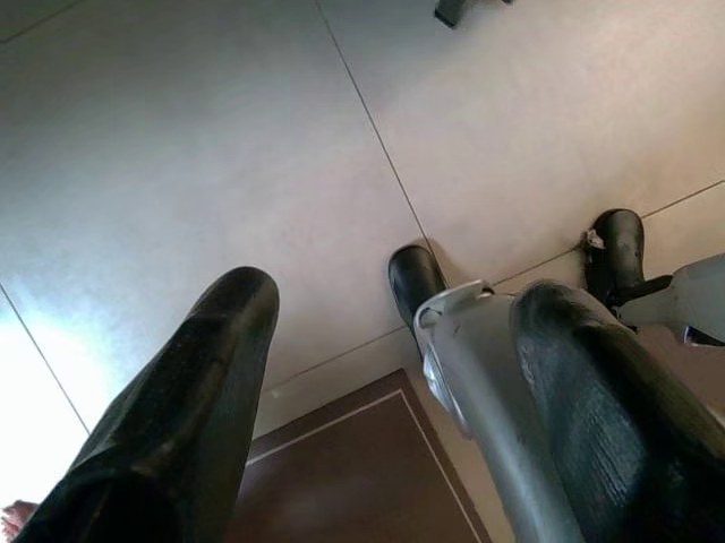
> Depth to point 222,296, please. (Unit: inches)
3.3 inches
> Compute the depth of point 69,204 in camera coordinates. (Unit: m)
0.634 metres
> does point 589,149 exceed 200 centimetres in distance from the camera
nope
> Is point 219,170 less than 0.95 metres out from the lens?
yep
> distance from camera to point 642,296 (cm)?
54.5 centimetres
